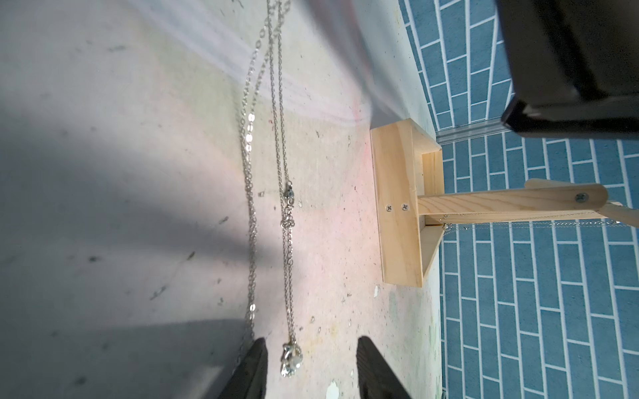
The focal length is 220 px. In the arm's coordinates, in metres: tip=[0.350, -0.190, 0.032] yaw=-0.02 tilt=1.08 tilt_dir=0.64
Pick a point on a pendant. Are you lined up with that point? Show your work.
Pendant: at (291, 356)
Where the gripper would land if lowered vertically: (274, 328)
Offset right in the picture ≈ 0.012 m
Offset up in the picture ≈ -0.017 m
Picture right, in the arm's axes = (cos(yaw), sin(yaw)) = (cos(-0.02), sin(-0.02)) = (1.000, -0.020)
Picture up, in the arm's axes = (-sin(yaw), cos(yaw)) = (0.020, 1.000)
Move = offset right × picture right + offset up × picture up = 0.012 × (1.000, -0.020) + (-0.017) × (0.020, 1.000) = (0.012, -0.017) m
Goal = tip + move = (0.350, -0.190) + (0.012, -0.017) = (0.362, -0.207) m
Distance to move = √(0.012² + (-0.017)²) = 0.021 m
Lined up (within 0.02 m)? 0.021 ≥ 0.02, so no
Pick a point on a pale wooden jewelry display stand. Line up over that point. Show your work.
Pale wooden jewelry display stand: at (416, 209)
Where the gripper would land if lowered vertically: (274, 328)
Offset right in the picture ≈ 0.146 m
Offset up in the picture ≈ 0.065 m
Picture right, in the arm's axes = (cos(yaw), sin(yaw)) = (cos(-0.02), sin(-0.02)) = (1.000, -0.020)
Picture up, in the arm's axes = (-sin(yaw), cos(yaw)) = (0.020, 1.000)
Move = offset right × picture right + offset up × picture up = 0.146 × (1.000, -0.020) + 0.065 × (0.020, 1.000) = (0.147, 0.062) m
Goal = tip + move = (0.350, -0.190) + (0.147, 0.062) = (0.497, -0.128) m
Distance to move = √(0.147² + 0.062²) = 0.160 m
Lined up already (within 0.02 m)? 0.160 ≥ 0.02, so no
